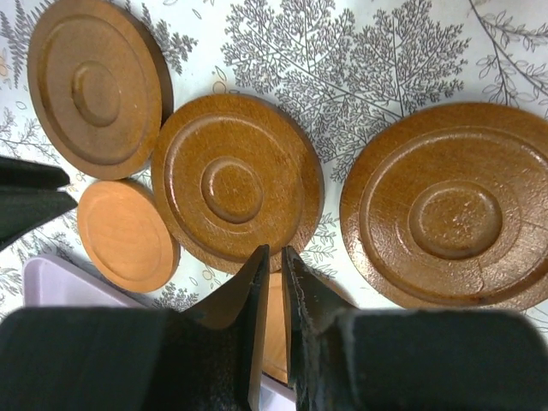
> Need to know if the spot at pixel (361,35) is further from the camera than the spot at pixel (64,271).
no
> What's the depth to the spot at pixel (328,381)?
4.3cm
> What distance is the spot at pixel (386,163) from the camera at?
16.1cm
> Depth to the spot at pixel (223,22), please.
17.7cm
> How far from the spot at pixel (360,182) is the spot at pixel (361,35)?
6.9cm
> is the camera less than 30cm away from the spot at pixel (49,193)
yes
> What's the camera depth reading for the spot at pixel (360,182)?
16.8cm
> dist the spot at pixel (386,163) to the spot at pixel (64,271)?
27.9cm
